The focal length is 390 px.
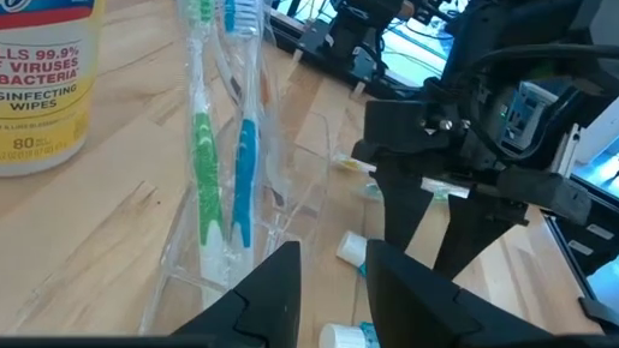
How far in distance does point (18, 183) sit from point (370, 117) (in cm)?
23.5

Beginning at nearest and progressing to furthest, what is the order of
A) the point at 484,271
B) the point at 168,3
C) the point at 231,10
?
the point at 231,10
the point at 484,271
the point at 168,3

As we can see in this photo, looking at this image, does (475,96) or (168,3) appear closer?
(475,96)

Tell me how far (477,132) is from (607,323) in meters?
0.294

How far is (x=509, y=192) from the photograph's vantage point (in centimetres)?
24.1

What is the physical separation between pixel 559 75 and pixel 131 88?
34.5cm

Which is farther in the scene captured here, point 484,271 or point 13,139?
point 484,271

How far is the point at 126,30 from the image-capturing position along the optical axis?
451mm

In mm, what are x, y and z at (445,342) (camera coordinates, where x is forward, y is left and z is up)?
(61, -21, -27)

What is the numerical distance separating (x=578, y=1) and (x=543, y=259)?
1.079ft

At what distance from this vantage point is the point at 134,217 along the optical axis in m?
0.256

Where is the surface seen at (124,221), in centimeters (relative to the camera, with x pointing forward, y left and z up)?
(25.0, 12.1, -3.1)

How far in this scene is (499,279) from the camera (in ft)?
1.263

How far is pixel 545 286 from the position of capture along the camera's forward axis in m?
0.412

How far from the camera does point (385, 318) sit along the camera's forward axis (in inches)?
3.48

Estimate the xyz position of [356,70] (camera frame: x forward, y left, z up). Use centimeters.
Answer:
(61.5, -7.3, 16.2)

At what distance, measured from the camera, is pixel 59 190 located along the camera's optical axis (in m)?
0.246

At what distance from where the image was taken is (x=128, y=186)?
274 millimetres

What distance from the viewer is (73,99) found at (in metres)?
0.235

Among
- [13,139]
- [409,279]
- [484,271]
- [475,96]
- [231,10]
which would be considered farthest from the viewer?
[484,271]

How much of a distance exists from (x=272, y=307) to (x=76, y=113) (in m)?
0.237

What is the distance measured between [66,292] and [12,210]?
6.5 centimetres

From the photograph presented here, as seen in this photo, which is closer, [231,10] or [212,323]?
[212,323]
